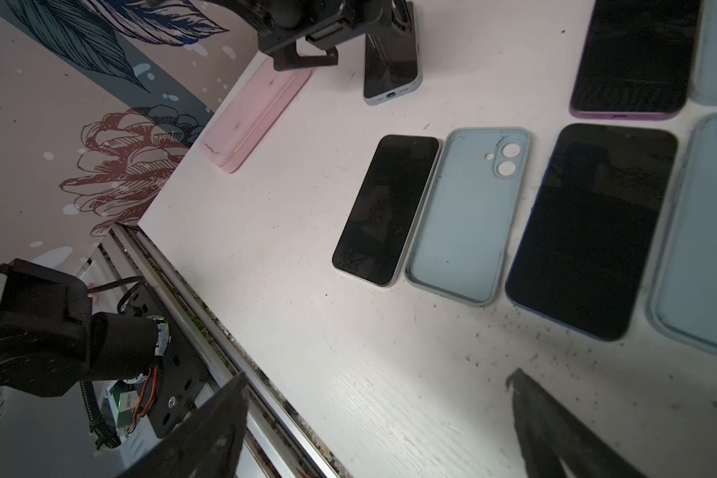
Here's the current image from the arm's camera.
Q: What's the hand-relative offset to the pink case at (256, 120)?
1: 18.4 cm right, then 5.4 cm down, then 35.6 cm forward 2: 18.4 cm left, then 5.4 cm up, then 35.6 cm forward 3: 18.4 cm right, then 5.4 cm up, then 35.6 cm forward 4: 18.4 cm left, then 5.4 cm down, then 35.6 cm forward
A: 2
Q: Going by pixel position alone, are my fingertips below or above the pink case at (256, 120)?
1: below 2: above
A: 1
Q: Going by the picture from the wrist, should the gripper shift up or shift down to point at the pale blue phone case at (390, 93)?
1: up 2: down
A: 1
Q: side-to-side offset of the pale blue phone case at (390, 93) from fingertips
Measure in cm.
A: 1.0 cm right.
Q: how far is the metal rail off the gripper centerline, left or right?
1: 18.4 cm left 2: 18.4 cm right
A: 1
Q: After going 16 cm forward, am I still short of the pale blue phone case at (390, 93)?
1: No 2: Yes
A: 2
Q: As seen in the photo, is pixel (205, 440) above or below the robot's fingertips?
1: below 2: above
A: 1
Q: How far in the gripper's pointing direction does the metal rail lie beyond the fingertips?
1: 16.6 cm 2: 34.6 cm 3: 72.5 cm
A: 1
